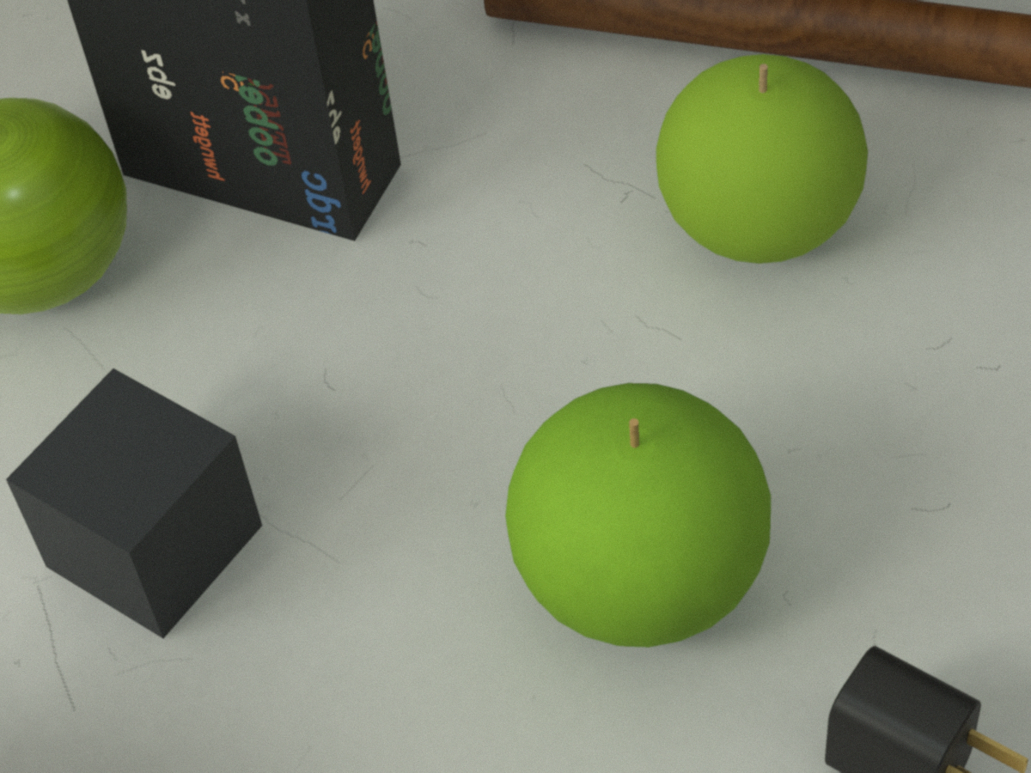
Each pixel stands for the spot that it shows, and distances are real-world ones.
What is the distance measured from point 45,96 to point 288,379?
0.166m

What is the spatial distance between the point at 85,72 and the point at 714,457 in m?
0.322

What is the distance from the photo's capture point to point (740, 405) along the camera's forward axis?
2.231 ft

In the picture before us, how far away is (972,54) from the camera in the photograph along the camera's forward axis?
738 mm

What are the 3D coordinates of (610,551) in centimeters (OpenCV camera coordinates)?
(2.6, 4.4, 58.1)

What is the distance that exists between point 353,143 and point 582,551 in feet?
0.620

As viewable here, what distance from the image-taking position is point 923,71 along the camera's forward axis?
75.0cm

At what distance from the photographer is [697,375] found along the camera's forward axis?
0.688 metres

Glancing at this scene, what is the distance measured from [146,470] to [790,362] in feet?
0.680

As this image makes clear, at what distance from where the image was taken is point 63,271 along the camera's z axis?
0.690m

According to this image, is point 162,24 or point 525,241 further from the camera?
point 525,241

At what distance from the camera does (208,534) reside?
2.098ft

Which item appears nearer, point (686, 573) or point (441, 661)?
point (686, 573)

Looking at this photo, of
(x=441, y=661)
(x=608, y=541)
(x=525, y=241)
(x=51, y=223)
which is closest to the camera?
(x=608, y=541)

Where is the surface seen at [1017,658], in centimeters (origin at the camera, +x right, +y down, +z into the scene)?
(14.4, 7.8, 61.9)

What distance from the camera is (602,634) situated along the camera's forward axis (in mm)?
600

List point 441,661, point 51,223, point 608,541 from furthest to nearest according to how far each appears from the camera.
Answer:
1. point 51,223
2. point 441,661
3. point 608,541

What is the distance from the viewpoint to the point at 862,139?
68.5cm

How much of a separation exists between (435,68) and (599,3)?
0.210ft

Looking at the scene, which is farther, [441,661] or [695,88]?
[695,88]

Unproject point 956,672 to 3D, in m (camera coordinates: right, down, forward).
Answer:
(0.126, 0.082, 0.618)

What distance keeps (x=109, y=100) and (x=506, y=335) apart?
0.157 metres

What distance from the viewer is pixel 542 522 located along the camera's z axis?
591 millimetres
